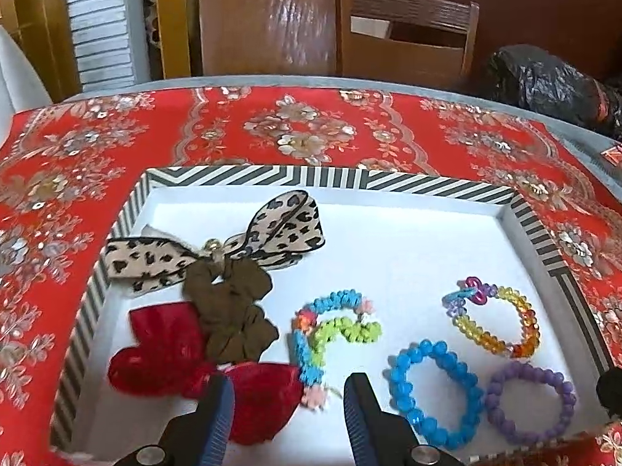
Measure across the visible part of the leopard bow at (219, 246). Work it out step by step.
Physical size ~ 13.6 cm
Edges: (110, 276), (319, 220)
Size in pixels = sqrt((319 - 110)**2 + (276 - 220)**2) = 216 px
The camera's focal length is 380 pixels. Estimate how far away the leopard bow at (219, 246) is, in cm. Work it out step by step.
Distance from the camera = focal length * physical size / size in pixels = 380 * 13.6 / 216 = 23.9 cm
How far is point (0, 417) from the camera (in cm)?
17.9
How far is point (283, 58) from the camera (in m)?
0.863
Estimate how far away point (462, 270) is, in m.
0.275
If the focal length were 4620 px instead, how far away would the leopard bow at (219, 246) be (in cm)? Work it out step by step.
Distance from the camera = focal length * physical size / size in pixels = 4620 * 13.6 / 216 = 290.9 cm
